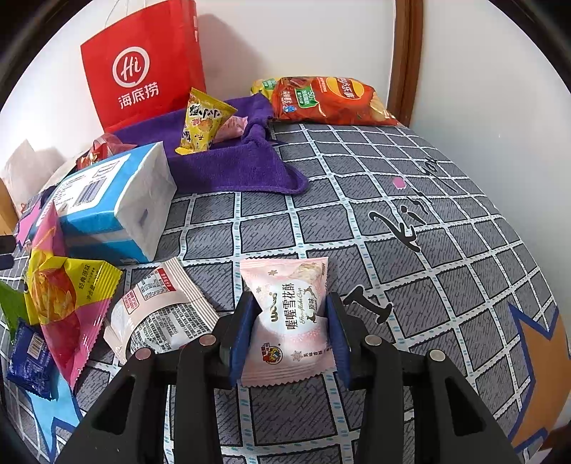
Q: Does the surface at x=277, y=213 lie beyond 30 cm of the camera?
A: no
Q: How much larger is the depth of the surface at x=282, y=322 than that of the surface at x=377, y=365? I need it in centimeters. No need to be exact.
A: approximately 4 cm
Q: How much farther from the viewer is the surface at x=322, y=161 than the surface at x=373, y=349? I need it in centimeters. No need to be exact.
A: approximately 15 cm
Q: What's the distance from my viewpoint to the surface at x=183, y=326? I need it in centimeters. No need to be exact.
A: approximately 10 cm
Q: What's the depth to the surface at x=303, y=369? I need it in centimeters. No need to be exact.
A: approximately 9 cm
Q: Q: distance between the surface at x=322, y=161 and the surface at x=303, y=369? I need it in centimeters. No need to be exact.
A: approximately 19 cm
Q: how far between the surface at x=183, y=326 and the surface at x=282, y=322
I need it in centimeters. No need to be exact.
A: approximately 5 cm
